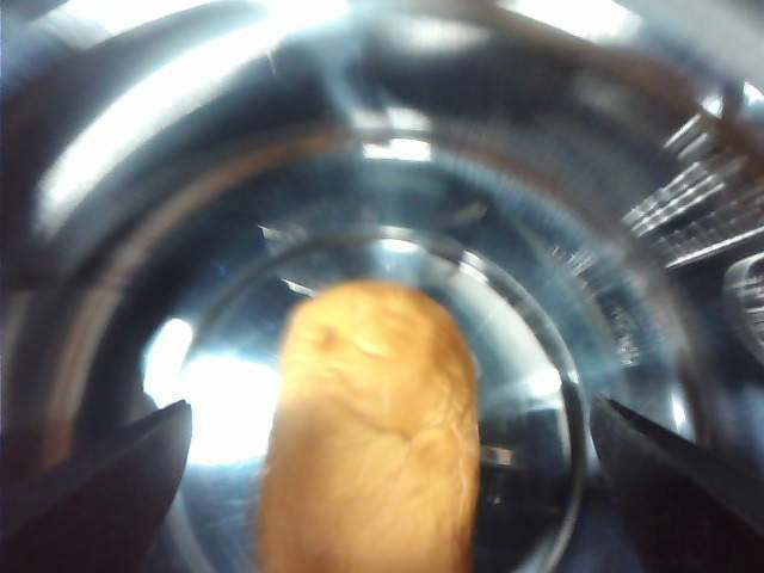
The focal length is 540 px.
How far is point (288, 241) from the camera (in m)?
0.172
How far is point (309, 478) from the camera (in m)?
0.106
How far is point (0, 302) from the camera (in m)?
0.126
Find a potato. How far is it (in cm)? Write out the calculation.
Position in the image: (371, 436)
Edge pixels: (273, 426), (478, 426)
Apparent size = 478 - 273 = 205 px
True size: about 4.3 cm
Distance = focal length * true size / apparent size = 540 * 4.3 / 205 = 11.3 cm
